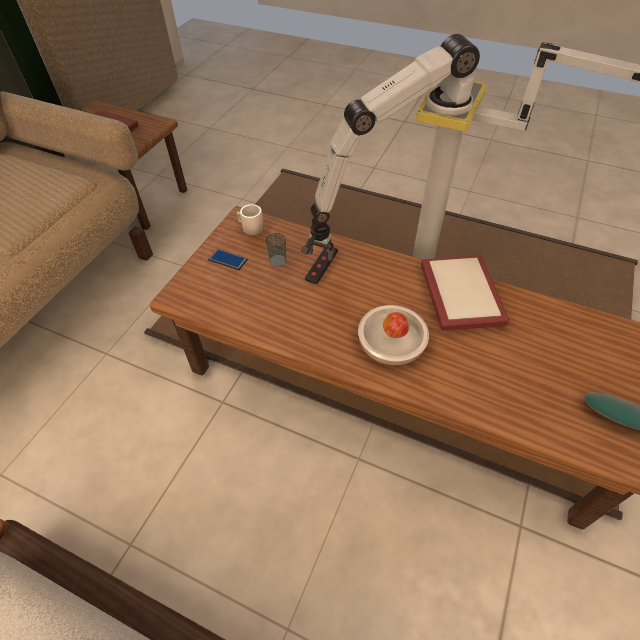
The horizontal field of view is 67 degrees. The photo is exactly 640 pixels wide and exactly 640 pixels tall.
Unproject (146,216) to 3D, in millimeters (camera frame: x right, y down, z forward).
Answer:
(-939, -560, 2635)

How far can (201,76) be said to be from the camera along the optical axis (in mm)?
3827

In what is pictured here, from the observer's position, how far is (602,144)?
316.2 centimetres

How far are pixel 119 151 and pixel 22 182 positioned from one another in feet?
1.442

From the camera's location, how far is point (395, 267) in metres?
1.835

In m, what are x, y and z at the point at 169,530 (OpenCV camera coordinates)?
(-0.522, 0.730, 1.690)

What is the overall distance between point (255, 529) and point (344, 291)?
889 millimetres

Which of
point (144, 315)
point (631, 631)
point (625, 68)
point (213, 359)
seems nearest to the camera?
point (625, 68)

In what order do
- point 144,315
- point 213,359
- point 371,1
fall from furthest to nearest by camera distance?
point 371,1, point 144,315, point 213,359

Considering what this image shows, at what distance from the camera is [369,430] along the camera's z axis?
1917 millimetres

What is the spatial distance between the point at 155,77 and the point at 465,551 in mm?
3465

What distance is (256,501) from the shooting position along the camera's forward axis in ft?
5.737

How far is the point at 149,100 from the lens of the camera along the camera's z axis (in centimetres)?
344.1

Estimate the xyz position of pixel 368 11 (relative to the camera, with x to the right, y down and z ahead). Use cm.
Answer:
(43.9, -279.5, 441.3)

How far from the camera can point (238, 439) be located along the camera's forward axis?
1899 millimetres

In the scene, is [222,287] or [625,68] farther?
[222,287]

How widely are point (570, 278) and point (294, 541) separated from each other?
1.787 m

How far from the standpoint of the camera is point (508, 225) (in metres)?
2.673

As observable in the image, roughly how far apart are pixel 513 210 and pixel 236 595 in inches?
92.60

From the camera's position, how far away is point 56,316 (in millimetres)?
2302

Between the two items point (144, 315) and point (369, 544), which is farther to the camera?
point (144, 315)

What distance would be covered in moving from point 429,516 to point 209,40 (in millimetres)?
4253

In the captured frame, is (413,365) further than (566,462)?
Yes
